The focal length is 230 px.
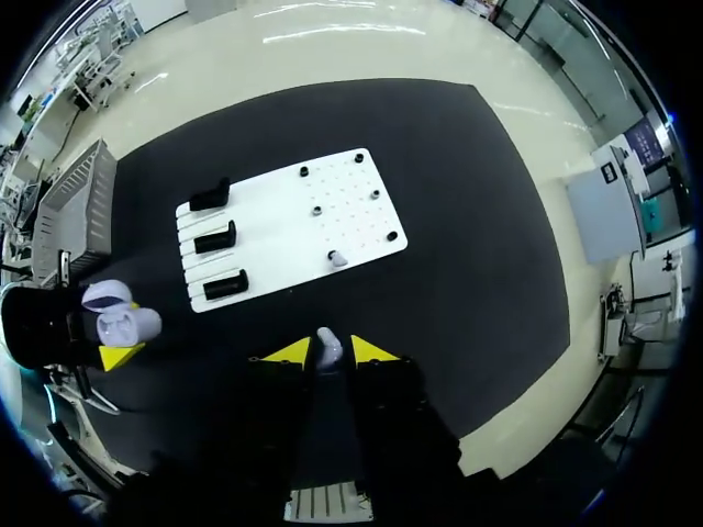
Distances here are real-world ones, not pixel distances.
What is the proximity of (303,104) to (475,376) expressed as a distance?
52.0cm

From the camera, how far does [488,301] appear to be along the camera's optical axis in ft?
0.97

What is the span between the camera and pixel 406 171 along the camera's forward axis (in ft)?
1.05

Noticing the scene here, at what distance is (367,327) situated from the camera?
27.8 centimetres

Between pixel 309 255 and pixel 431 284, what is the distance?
0.543 ft

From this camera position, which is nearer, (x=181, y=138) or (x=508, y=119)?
(x=181, y=138)

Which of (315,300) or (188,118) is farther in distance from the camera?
(188,118)

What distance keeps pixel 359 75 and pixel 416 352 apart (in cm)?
50.8

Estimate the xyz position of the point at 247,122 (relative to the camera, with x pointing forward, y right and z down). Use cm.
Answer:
(32.0, -15.1, -22.4)

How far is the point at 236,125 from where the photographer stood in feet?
1.04

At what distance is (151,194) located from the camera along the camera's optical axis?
0.935ft

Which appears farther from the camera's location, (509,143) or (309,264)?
(509,143)

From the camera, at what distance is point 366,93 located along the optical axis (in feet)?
1.15

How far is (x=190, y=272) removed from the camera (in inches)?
10.51

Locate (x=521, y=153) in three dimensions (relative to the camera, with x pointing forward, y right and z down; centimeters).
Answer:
(36.8, 41.8, -23.7)

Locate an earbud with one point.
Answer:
[327, 343]

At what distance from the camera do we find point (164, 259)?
269 mm

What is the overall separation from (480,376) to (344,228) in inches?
12.07
